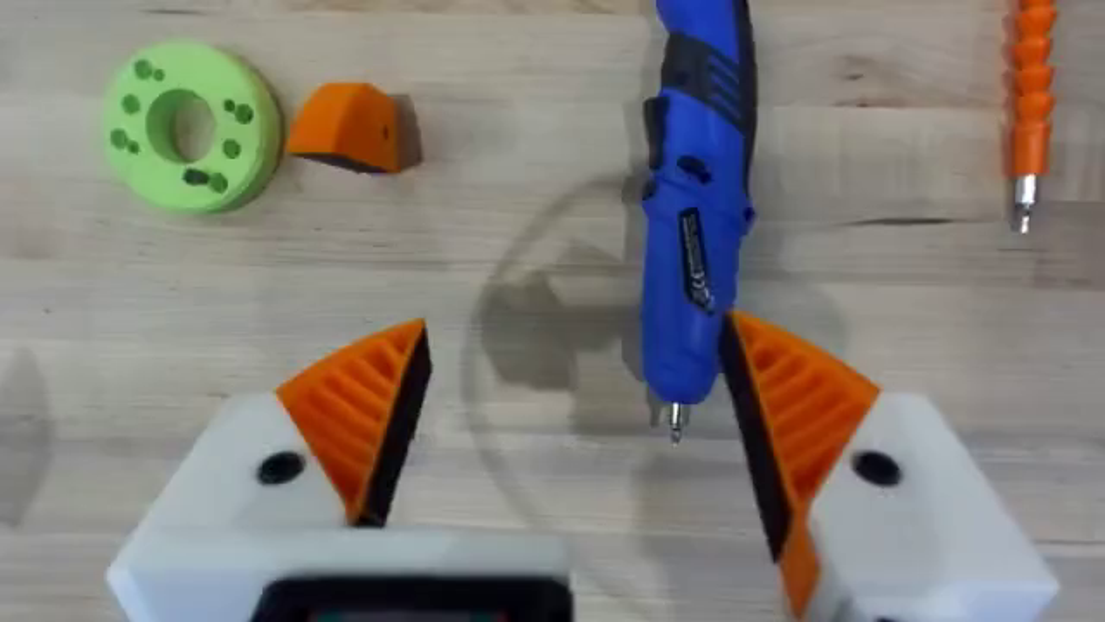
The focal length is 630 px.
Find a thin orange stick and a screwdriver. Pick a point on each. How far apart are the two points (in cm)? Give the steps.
Thin orange stick: pixel (1031, 95), depth ≈ 31.3 cm
Screwdriver: pixel (694, 206), depth ≈ 29.9 cm
Difference in the image plane ≈ 18.0 cm
Depth difference = 31.3 − 29.9 = 1.4 cm
Straight-line distance = √(difference in the image plane² + depth difference²) = √(18.0² + 1.4²) = 18.1 cm
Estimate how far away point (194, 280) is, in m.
0.361
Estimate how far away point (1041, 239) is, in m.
0.331
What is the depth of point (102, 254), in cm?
36.2
